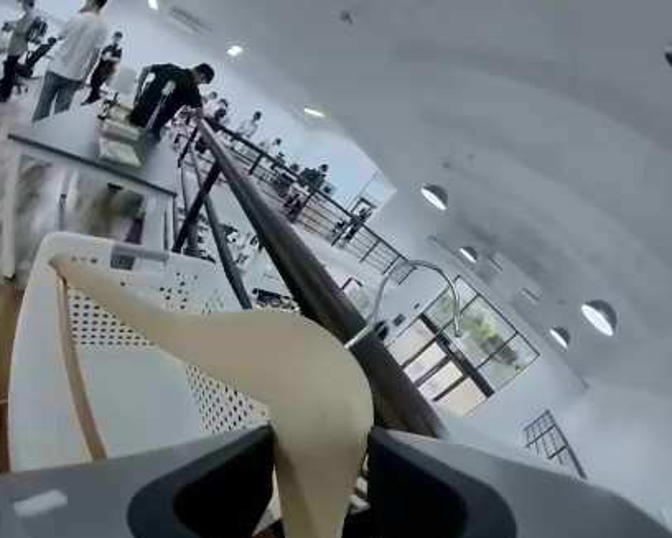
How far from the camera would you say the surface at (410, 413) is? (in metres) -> 0.283 metres
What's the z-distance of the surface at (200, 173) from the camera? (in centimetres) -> 137.0 centimetres
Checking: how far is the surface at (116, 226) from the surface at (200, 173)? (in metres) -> 1.072 metres
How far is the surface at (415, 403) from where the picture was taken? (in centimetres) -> 29.3 centimetres
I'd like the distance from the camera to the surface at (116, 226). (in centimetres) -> 167.0 centimetres
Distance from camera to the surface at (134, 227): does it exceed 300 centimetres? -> No
